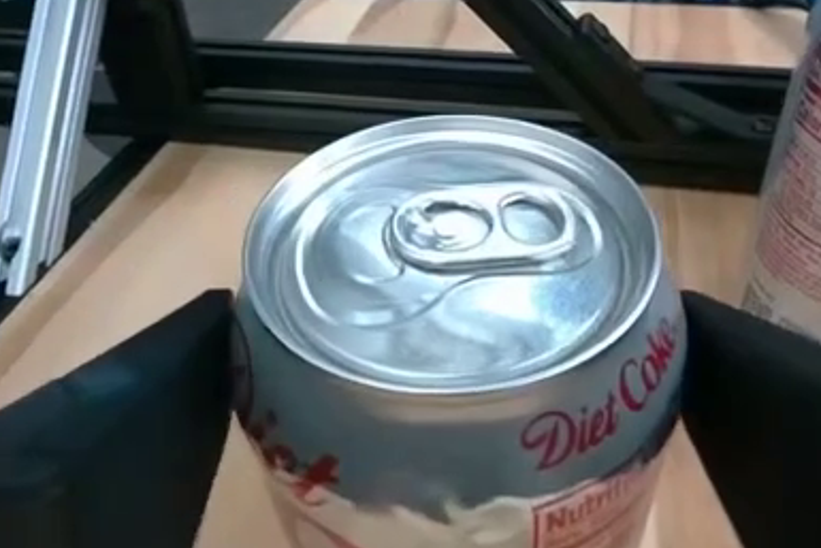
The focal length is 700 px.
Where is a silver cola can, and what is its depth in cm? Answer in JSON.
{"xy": [461, 331], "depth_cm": 7.5}
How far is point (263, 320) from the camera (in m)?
0.079
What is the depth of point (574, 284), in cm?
8.0
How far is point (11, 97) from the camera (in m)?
0.364
